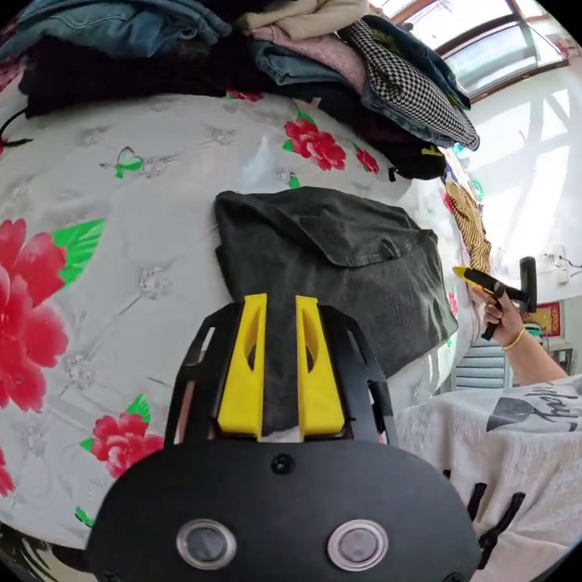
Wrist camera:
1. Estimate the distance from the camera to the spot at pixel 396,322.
Around 389 mm.
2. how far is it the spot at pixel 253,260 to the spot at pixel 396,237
Around 351 mm.
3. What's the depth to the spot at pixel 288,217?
Around 281 mm.
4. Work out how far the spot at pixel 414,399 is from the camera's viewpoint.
Around 379 mm.
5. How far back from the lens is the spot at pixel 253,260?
Around 259 mm.
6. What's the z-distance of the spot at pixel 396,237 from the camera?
Around 448 mm.
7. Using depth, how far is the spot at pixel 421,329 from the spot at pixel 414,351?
Around 60 mm.
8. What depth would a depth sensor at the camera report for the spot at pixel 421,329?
Around 432 mm.
